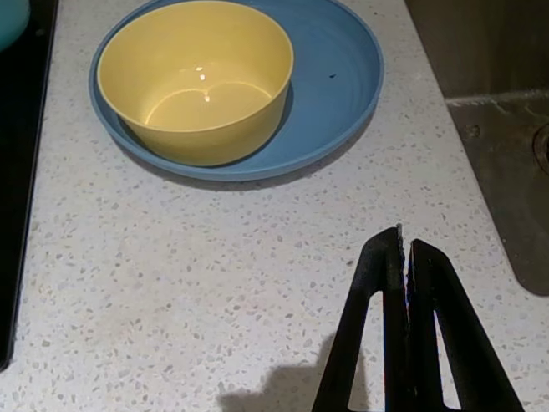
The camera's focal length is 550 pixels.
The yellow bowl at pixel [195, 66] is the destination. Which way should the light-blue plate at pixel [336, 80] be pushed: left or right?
left
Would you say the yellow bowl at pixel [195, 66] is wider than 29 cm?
no
